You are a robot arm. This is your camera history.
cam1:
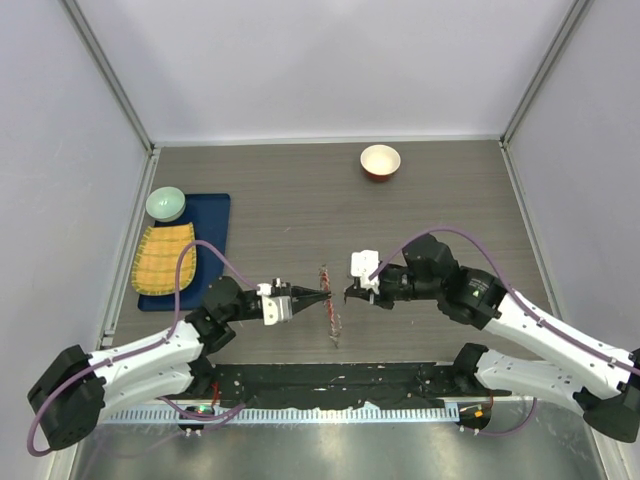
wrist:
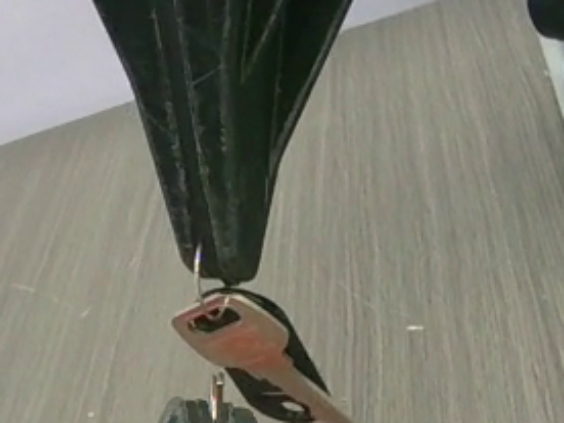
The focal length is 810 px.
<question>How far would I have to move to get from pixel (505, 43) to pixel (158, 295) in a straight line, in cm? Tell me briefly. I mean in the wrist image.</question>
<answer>About 30.3 centimetres.</answer>
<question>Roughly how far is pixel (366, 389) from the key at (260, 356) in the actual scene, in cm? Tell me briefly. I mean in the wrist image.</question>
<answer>Approximately 24.7 centimetres.</answer>
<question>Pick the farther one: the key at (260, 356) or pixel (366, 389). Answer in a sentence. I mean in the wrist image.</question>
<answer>The farther one is pixel (366, 389).</answer>
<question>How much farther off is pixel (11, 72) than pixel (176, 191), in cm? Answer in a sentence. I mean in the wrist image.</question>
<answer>Pixel (11, 72) is 64.3 centimetres farther back.</answer>
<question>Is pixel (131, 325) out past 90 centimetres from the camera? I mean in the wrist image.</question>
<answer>nope</answer>
